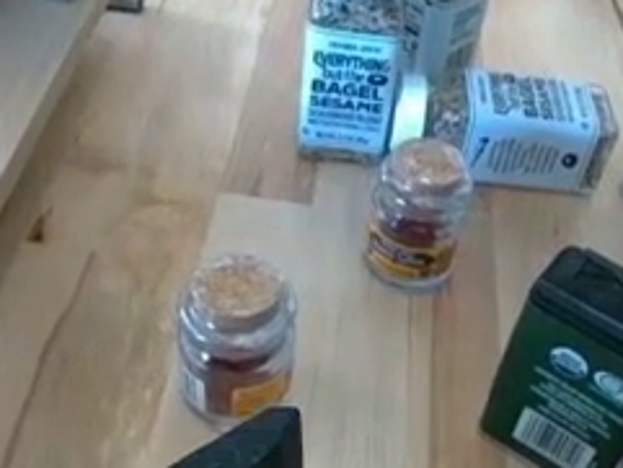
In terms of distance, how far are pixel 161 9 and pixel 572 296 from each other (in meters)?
0.340

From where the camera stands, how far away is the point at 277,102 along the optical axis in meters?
0.458

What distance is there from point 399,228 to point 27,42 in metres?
0.190

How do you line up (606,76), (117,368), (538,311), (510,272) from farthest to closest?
(606,76) > (510,272) > (117,368) > (538,311)

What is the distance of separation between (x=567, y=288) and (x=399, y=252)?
99mm

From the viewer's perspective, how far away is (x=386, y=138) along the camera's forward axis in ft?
1.344

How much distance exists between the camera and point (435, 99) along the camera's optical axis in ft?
1.329

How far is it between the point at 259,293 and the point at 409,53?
0.606ft

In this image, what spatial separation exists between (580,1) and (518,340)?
0.375 m

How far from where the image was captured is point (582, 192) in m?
0.419

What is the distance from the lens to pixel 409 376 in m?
0.334

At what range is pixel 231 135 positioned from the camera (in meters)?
0.435

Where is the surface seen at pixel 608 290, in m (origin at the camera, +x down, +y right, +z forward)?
(0.018, 0.096, 0.261)

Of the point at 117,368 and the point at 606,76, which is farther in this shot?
the point at 606,76

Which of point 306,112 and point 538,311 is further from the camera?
point 306,112

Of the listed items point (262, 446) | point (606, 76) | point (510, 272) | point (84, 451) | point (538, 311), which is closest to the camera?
point (262, 446)

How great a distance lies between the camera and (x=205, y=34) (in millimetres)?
498

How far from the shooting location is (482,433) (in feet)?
1.037

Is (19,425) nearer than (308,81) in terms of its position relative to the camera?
Yes

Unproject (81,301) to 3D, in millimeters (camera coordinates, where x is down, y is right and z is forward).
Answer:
(28, -92, 351)

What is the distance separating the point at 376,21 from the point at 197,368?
0.172m

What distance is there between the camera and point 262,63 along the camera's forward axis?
483 millimetres

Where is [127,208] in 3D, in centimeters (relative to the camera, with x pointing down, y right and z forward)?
(-1.1, -8.1, 39.2)
